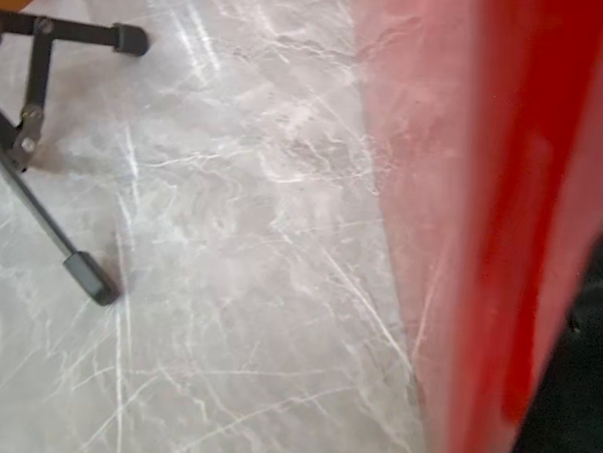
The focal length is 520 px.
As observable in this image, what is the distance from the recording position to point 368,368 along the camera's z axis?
17.7 centimetres

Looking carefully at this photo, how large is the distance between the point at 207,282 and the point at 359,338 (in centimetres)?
6.7

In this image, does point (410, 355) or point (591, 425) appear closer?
point (591, 425)

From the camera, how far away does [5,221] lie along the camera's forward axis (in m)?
0.270

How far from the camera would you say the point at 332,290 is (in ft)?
0.650

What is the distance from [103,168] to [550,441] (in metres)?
0.229

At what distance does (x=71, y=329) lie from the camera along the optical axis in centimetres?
22.2

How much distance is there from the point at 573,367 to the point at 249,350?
0.364ft

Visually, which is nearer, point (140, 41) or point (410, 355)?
point (410, 355)

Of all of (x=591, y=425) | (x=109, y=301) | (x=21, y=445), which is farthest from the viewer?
(x=109, y=301)

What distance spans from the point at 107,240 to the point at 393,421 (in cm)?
14.7

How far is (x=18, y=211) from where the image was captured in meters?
0.272

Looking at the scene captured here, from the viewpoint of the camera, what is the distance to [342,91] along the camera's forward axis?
26.4cm

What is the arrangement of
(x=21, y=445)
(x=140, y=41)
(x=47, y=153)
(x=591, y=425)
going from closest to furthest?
1. (x=591, y=425)
2. (x=21, y=445)
3. (x=47, y=153)
4. (x=140, y=41)

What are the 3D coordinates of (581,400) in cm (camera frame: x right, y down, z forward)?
(8.6, 5.0, 14.7)

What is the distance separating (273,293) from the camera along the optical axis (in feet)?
0.673

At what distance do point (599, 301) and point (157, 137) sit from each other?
0.218 meters

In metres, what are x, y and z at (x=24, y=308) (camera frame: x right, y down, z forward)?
(-0.107, 0.030, 0.235)

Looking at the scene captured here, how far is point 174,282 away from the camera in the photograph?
0.221 m

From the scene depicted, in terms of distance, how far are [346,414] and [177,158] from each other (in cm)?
14.8

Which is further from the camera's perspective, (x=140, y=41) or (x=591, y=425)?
(x=140, y=41)

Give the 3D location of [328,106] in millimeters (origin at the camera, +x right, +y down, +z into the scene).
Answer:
(15, -57, 259)

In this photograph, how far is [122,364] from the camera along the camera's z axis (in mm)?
206
